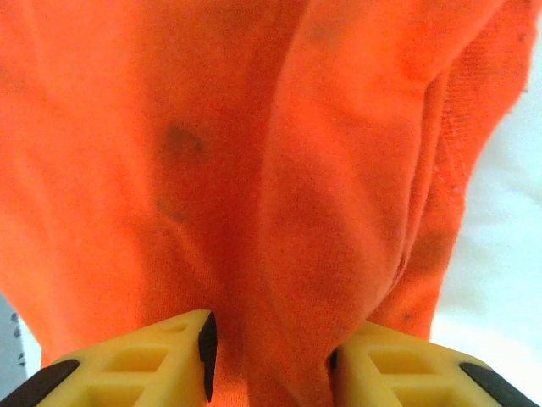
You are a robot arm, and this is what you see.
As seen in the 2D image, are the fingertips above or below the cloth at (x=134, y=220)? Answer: below
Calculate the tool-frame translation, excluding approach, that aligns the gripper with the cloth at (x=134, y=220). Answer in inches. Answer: left 1.7 in, up 0.8 in
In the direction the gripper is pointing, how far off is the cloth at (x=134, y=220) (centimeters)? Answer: 2.5 cm
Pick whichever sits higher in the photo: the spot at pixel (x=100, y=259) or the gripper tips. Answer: the spot at pixel (x=100, y=259)
